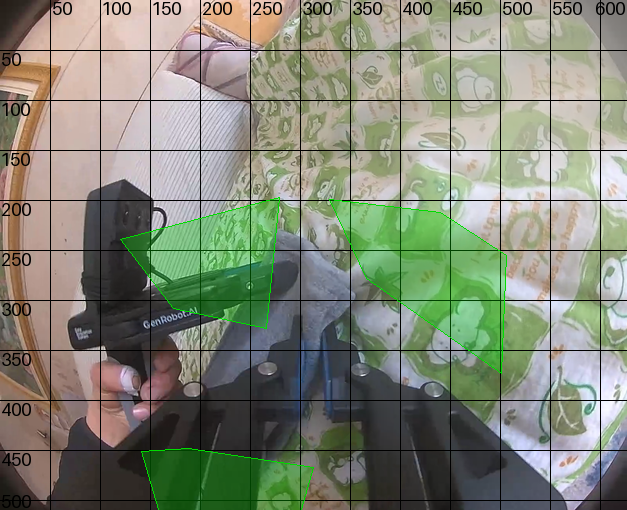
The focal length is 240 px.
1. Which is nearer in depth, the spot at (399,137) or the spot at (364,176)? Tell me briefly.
Looks like the spot at (399,137).
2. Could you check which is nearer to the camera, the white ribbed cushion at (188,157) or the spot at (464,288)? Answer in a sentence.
The nearer one is the spot at (464,288).
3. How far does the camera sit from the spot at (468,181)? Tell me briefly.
Depth: 73 millimeters.
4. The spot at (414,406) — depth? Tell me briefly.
Looks like 62 millimeters.
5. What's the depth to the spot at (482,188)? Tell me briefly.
67 millimeters, roughly.
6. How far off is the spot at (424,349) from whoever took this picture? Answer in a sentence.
The camera is 79 millimeters from the spot at (424,349).
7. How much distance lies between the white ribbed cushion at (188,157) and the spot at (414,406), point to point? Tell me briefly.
Somewhere around 583 millimeters.
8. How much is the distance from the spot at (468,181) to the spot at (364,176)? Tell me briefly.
Best guess: 77 millimeters.
